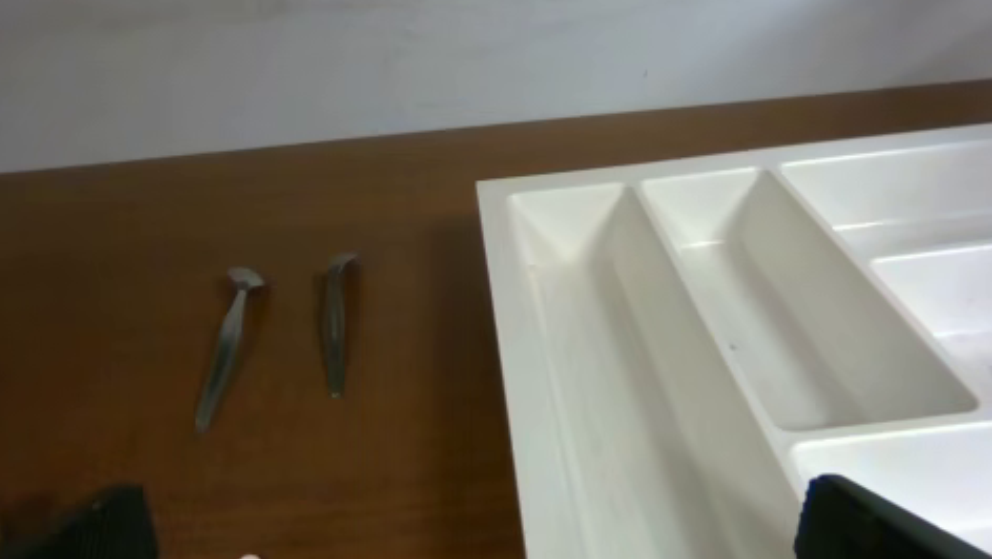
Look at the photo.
[request] To reach the shiny utensil handle seen at <230, 337>, which way would the white tray seen at <850, 307> need to slide across the image, right or left?
[reply] left
[request] i'm wondering: would 0.11 meters forward take the fingertips past the white tray seen at <850, 307>? Write 1 for yes and 0 for no.
[reply] 0
